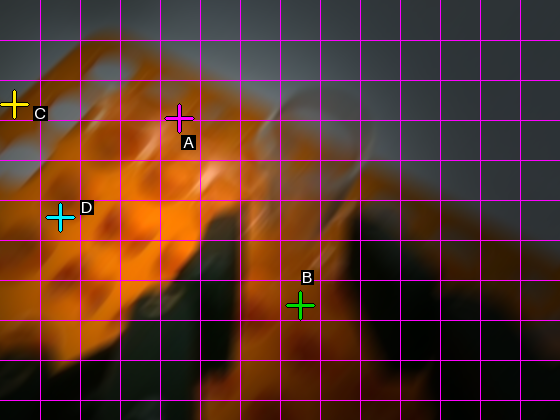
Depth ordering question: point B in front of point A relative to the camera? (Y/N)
Y
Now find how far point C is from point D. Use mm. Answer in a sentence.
Point D and point C sit about 50 mm from each other.
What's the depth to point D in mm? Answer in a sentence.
Point D sits 114 mm from the camera.
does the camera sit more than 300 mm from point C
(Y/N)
N
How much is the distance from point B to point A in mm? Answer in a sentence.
The estimated distance from point A to point B is 75 mm.
